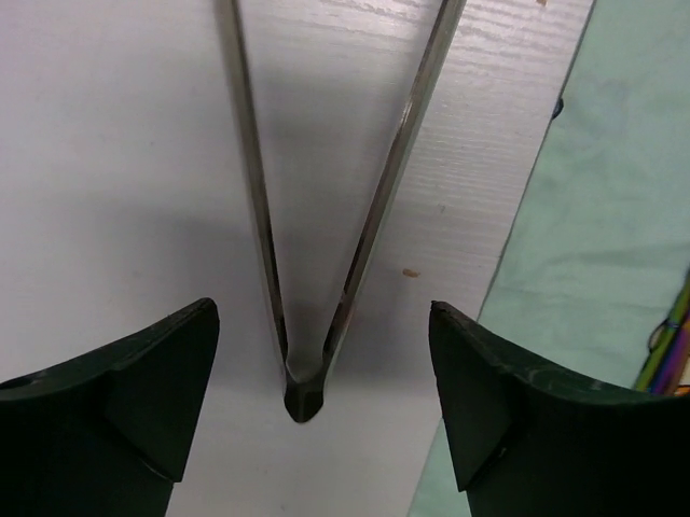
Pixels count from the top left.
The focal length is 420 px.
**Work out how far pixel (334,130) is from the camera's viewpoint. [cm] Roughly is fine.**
15

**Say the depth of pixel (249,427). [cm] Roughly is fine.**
22

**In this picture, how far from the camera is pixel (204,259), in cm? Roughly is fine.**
18

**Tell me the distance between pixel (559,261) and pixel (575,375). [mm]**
102

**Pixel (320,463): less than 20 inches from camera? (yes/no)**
yes

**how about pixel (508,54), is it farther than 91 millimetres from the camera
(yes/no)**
yes

